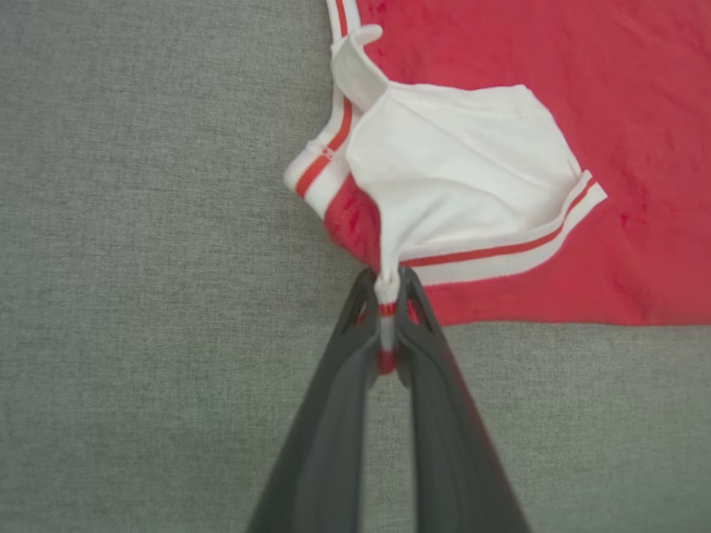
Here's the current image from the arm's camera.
What's the distance from my viewpoint to the spot at 598,221, in inches? 7.1 inches
Is the spot at 546,333 or the spot at 85,278 the nearer one? the spot at 85,278
What's the distance from my viewpoint to the spot at 115,508, in inches? 5.9 inches
